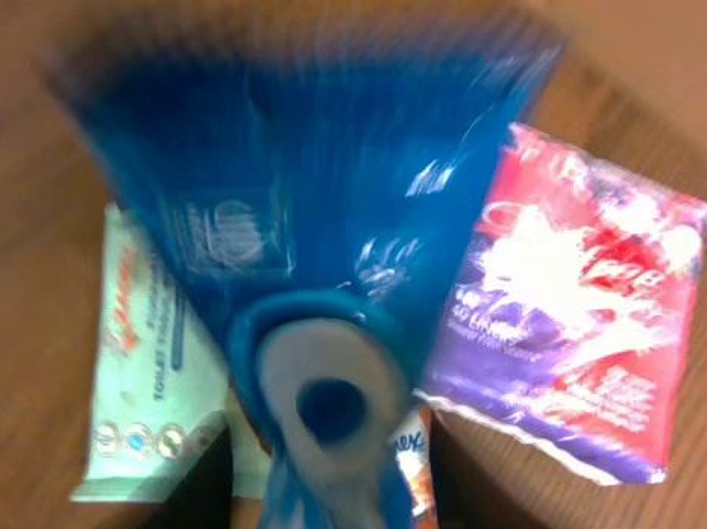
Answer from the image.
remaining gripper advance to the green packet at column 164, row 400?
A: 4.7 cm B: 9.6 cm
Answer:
B
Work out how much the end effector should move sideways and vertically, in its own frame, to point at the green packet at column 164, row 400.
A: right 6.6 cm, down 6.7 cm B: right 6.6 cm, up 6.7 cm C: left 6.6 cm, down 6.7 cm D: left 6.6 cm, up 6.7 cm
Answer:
C
